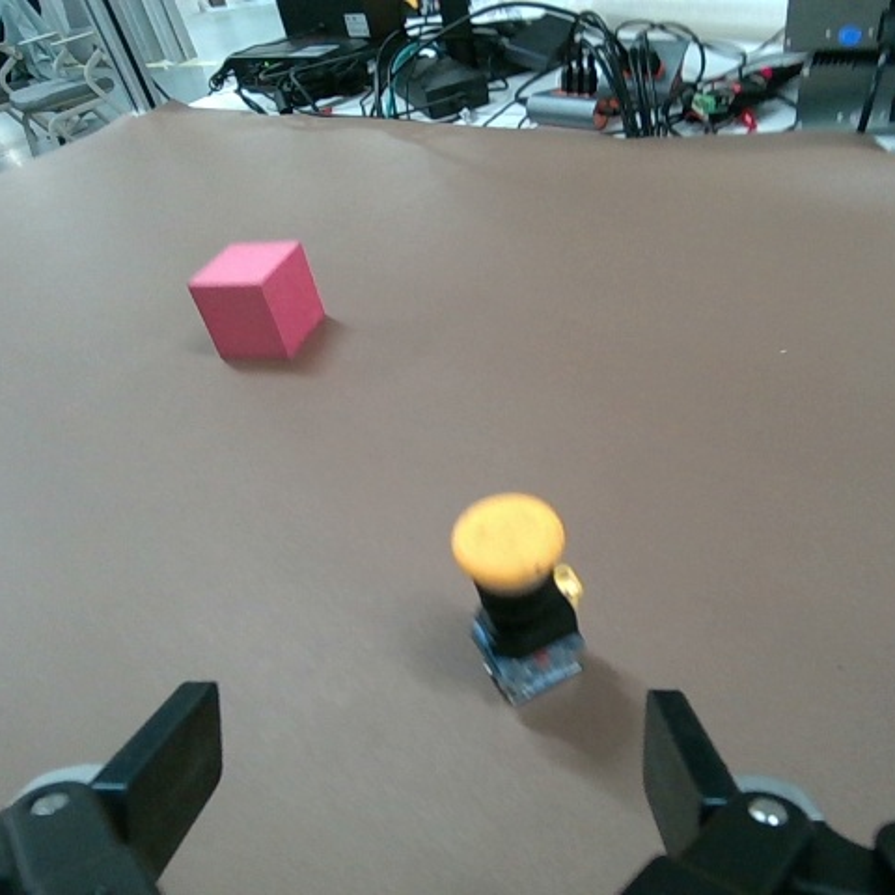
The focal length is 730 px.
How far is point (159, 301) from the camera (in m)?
0.61
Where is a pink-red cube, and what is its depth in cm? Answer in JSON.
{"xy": [256, 293], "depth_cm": 47.0}
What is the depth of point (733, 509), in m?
0.33
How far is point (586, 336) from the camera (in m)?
0.46
